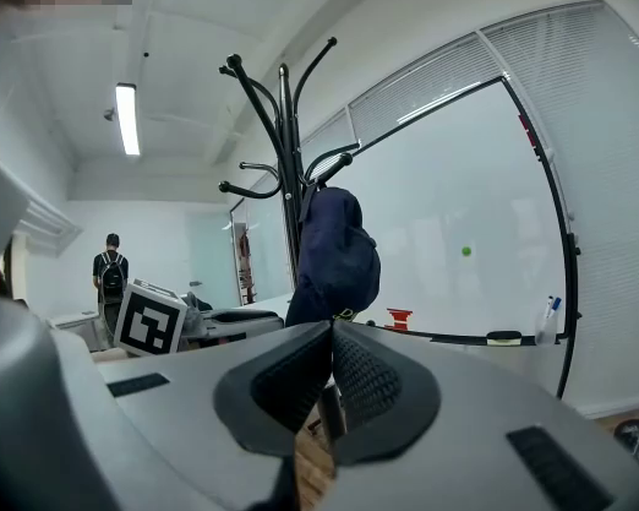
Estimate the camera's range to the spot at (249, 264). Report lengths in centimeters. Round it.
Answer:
About 272 cm.
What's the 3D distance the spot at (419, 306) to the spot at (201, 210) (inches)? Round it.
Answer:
Roughly 139 in.
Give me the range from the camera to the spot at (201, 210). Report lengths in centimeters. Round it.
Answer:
Roughly 295 cm from the viewpoint.
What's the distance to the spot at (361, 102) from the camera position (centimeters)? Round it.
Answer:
It's 111 cm away.
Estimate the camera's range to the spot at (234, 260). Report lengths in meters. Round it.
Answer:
Around 3.23 m.
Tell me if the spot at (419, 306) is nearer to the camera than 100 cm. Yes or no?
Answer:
Yes
